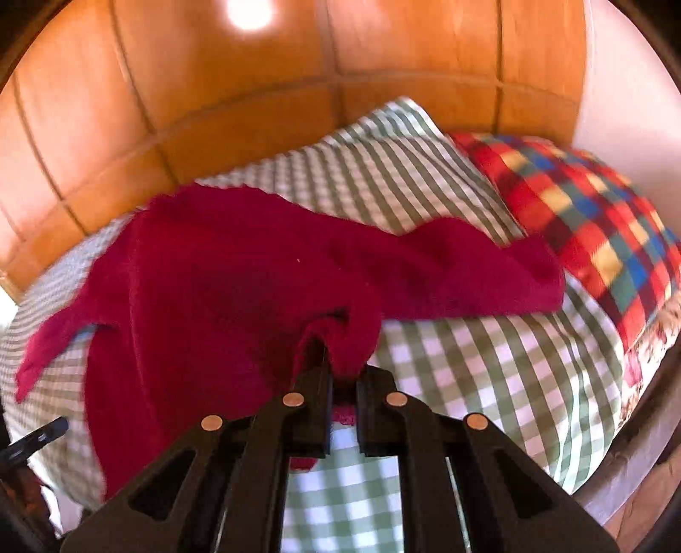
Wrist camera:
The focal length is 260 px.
<question>Identify the one closer to the camera: the point at (355,363) or the green-and-white checked sheet located at (489,383).</question>
<answer>The point at (355,363).</answer>
<question>Identify the one closer to the camera: the point at (268,129) or the point at (456,345).</question>
<answer>The point at (456,345).</answer>
<question>Identify the one closer to the camera: the point at (478,404) or the point at (465,96).</question>
<answer>The point at (478,404).</answer>
<question>Identify the one closer to the camera: the point at (239,181) or the point at (304,478).</question>
<answer>The point at (304,478).</answer>
